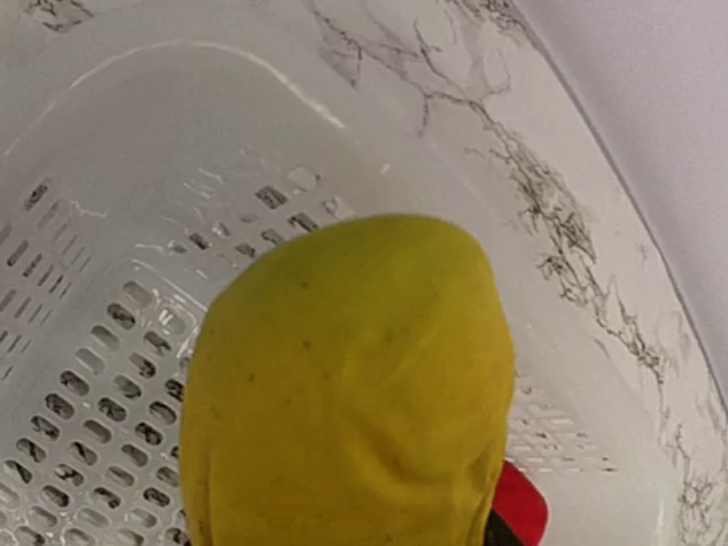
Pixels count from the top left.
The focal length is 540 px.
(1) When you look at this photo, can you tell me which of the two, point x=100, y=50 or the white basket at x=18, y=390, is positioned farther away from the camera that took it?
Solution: The white basket at x=18, y=390
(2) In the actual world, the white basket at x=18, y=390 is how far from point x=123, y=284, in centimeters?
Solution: 5.2 cm
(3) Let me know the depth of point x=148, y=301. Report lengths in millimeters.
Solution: 179 mm
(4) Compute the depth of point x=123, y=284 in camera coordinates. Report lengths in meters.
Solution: 0.173 m
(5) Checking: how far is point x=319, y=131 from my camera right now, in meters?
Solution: 0.104 m
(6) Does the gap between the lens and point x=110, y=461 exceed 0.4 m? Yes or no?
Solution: No
